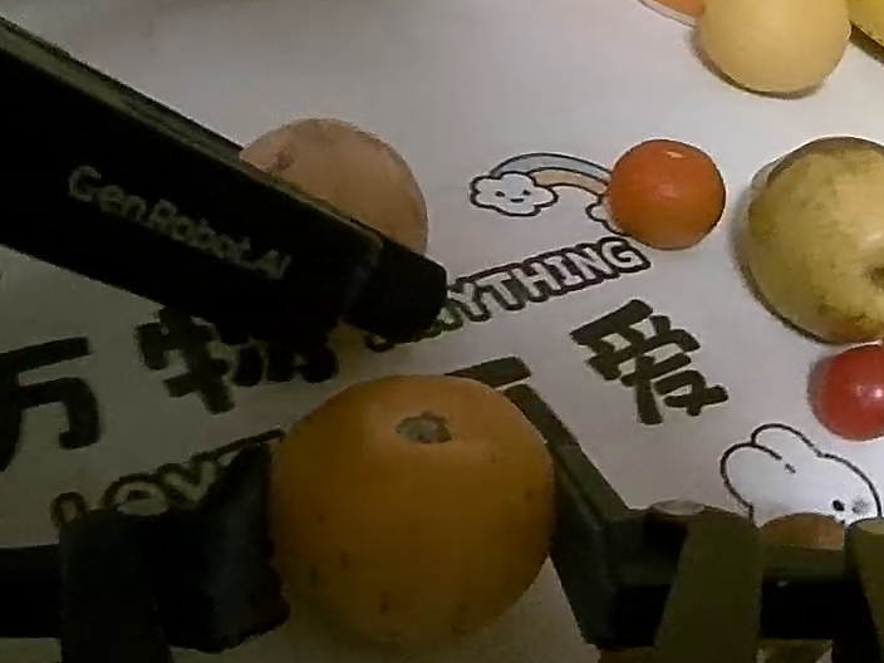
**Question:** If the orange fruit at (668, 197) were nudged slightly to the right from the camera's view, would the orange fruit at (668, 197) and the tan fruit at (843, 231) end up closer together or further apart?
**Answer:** Closer together

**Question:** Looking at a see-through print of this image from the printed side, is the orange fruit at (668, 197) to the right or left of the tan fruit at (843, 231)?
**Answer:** Left

